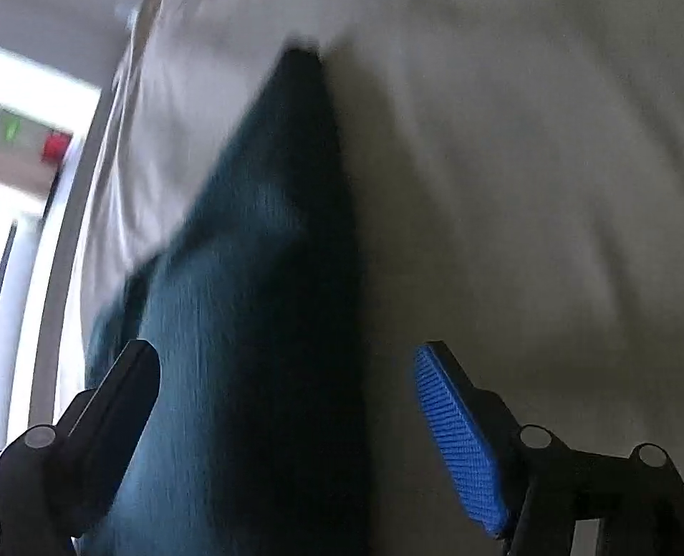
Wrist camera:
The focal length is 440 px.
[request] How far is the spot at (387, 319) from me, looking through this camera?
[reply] 23 cm
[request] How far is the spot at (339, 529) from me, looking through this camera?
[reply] 19 cm
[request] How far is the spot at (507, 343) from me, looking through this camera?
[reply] 18 cm
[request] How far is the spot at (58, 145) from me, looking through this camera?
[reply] 209 cm
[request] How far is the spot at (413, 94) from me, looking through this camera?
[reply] 25 cm
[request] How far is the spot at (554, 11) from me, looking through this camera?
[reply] 18 cm
